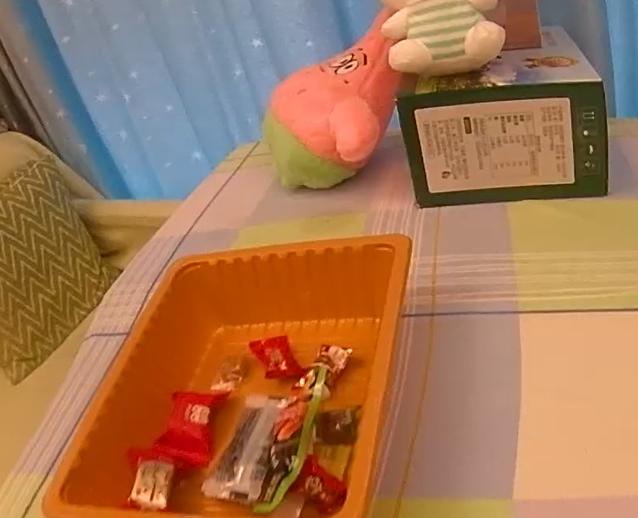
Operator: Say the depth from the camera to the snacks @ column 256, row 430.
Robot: 39.7 centimeters
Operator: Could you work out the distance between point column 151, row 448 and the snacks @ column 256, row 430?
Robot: 8.3 centimeters
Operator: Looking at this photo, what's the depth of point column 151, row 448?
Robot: 41.0 centimeters
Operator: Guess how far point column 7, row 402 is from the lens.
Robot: 112.0 centimeters
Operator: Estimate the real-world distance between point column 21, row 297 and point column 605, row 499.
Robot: 121.0 centimeters
